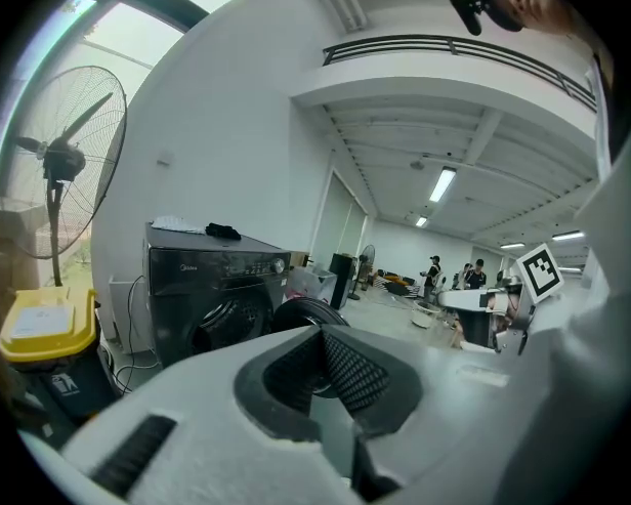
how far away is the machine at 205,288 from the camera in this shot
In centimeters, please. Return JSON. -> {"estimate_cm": 41.6}
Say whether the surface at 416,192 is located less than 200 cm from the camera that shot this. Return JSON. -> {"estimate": false}
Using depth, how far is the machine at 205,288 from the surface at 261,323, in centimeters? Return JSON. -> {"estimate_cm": 37.4}
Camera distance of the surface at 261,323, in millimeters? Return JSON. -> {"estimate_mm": 696}
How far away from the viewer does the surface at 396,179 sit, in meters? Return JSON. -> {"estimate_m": 2.871}
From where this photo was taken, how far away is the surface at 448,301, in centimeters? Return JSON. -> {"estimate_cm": 18.1}
